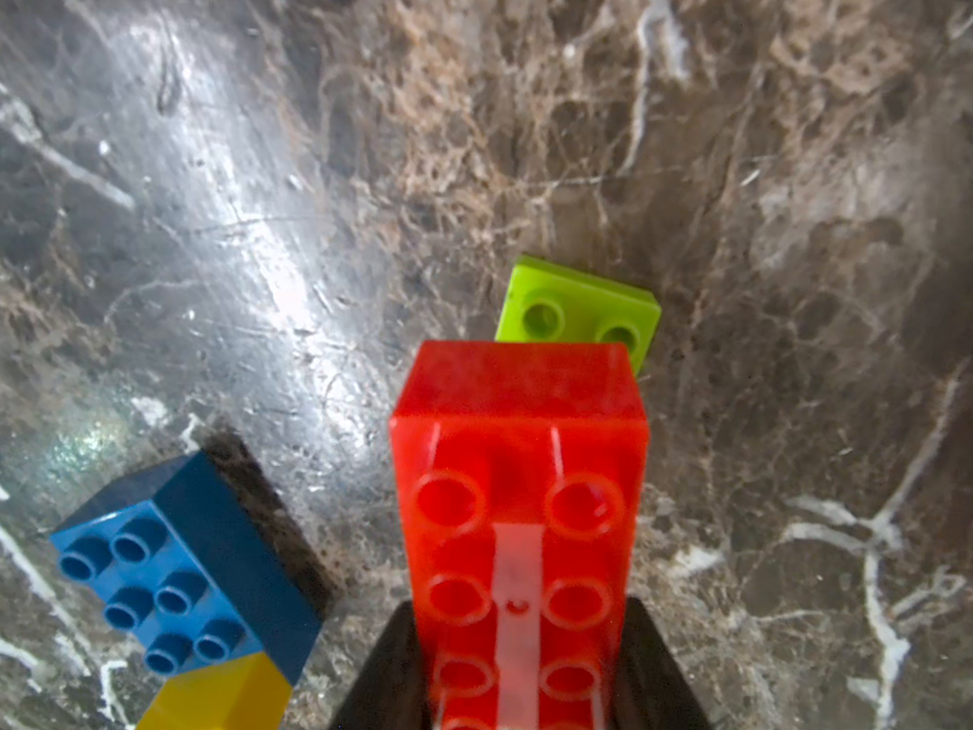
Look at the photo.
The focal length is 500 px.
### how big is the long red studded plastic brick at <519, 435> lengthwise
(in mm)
63 mm

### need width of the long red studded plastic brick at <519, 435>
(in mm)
31 mm

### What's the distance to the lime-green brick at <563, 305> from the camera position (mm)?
104 mm

